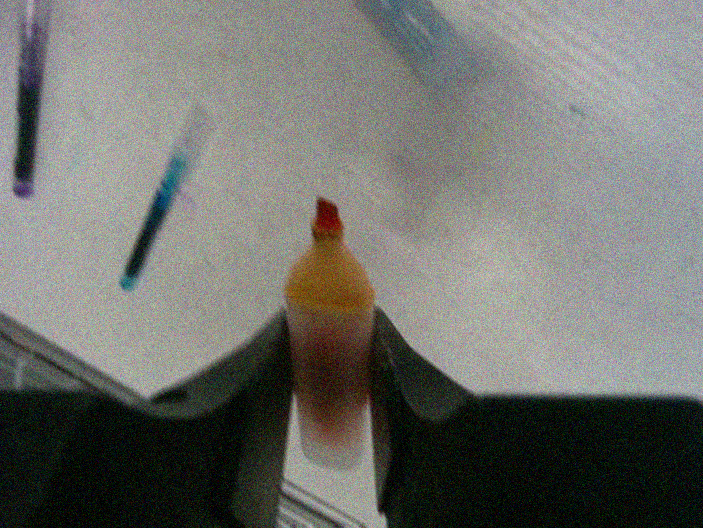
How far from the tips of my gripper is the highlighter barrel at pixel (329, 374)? About 25mm straight-line.
